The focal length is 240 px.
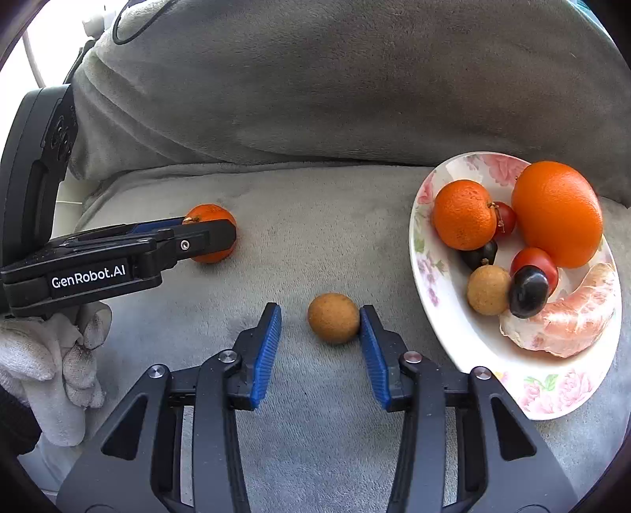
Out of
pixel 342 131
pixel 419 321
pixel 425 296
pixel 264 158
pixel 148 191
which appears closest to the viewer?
pixel 425 296

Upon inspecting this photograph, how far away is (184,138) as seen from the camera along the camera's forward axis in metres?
0.18

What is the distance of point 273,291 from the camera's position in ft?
0.46

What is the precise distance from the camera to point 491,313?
9.3cm

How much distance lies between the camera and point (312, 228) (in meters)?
0.16

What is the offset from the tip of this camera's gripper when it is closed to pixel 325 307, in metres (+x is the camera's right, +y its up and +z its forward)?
(0.002, 0.010, -0.020)

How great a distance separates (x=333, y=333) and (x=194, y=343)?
88 millimetres

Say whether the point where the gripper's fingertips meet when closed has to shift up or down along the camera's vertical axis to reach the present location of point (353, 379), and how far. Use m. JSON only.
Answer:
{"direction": "down", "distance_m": 0.027}

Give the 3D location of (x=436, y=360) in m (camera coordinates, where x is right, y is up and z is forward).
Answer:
(0.060, -0.056, 0.103)

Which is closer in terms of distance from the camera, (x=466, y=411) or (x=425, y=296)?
(x=466, y=411)

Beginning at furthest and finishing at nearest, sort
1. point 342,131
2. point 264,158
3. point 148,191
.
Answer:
point 148,191
point 264,158
point 342,131

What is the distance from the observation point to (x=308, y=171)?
193 mm

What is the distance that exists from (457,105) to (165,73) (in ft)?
0.71

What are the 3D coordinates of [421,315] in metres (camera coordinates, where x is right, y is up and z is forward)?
(0.055, -0.035, 0.117)

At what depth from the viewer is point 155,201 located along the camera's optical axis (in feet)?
0.69

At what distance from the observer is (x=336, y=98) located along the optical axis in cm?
14.1

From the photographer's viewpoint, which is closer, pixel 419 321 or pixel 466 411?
pixel 466 411

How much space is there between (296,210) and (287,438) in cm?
14.4

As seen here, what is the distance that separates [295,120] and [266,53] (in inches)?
2.40

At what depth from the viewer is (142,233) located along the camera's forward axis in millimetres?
93

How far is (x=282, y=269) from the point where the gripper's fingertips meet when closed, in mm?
37

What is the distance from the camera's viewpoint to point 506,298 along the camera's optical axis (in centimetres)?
8.8

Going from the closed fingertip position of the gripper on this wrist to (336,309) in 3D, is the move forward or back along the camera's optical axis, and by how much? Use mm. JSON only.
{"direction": "back", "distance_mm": 21}

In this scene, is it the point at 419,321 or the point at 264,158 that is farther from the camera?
the point at 264,158

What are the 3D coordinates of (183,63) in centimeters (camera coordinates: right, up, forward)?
(-9.4, 13.1, 11.4)

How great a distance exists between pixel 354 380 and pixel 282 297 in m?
0.06
